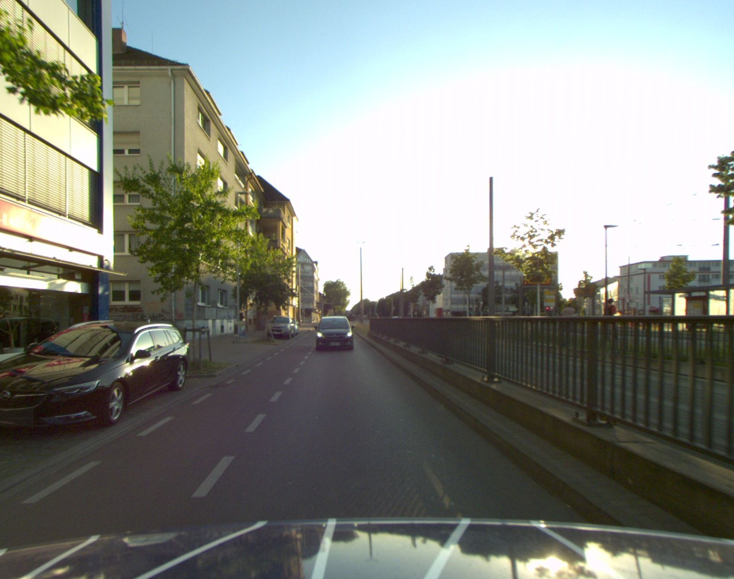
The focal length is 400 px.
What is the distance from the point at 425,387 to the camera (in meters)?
8.23

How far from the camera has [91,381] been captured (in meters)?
5.21

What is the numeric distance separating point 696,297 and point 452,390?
26.9 metres

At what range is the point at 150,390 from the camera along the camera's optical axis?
8089 millimetres

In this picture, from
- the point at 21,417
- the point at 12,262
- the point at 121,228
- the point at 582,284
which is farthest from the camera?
the point at 582,284

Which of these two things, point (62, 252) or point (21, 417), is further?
point (62, 252)

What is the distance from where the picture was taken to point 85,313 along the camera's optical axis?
12.9 m

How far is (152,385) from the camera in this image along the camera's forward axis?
8627 mm

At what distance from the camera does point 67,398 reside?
475 cm

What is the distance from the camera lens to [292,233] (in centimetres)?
5154

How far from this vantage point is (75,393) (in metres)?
4.85

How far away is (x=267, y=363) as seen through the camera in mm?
14509

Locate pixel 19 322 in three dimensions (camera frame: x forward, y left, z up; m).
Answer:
(10.65, 10.18, -0.96)

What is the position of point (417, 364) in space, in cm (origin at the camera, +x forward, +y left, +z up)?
(1077, -133, -206)

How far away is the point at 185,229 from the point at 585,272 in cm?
3883

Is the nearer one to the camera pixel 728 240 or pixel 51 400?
pixel 51 400

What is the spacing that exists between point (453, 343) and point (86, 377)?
6425 millimetres

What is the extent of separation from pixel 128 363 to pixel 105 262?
29.9 feet

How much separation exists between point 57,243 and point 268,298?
12.4m

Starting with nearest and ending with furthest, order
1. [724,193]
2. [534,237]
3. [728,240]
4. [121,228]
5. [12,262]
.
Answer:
1. [724,193]
2. [12,262]
3. [534,237]
4. [121,228]
5. [728,240]

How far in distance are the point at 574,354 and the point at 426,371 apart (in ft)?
19.5

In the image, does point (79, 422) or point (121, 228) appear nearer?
point (79, 422)

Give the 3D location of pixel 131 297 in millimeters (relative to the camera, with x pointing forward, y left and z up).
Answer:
(24473, 15363, -575)
